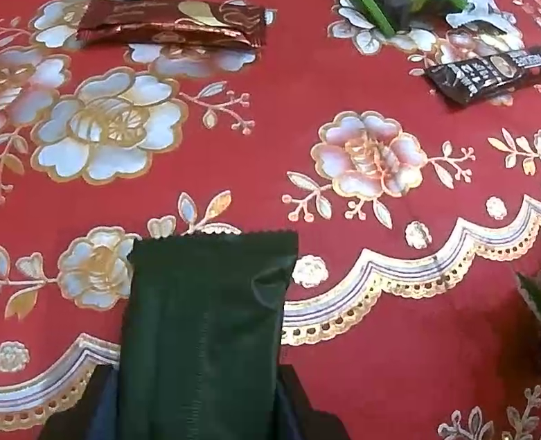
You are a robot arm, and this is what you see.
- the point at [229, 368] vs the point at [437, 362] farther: point at [437, 362]
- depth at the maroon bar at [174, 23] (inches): 6.7
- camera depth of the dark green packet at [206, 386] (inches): 4.1
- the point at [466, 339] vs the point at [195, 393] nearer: point at [195, 393]
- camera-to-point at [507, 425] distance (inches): 5.3
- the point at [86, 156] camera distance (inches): 5.8
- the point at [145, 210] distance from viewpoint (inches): 5.6
